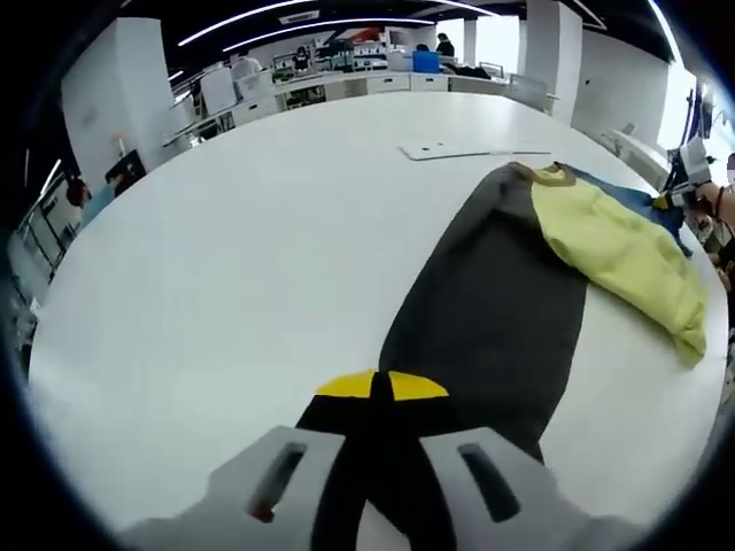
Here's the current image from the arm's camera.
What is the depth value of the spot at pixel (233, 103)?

130.1 centimeters

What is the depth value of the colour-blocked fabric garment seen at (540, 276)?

15.4 centimeters

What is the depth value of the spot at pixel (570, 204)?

19.8 centimeters

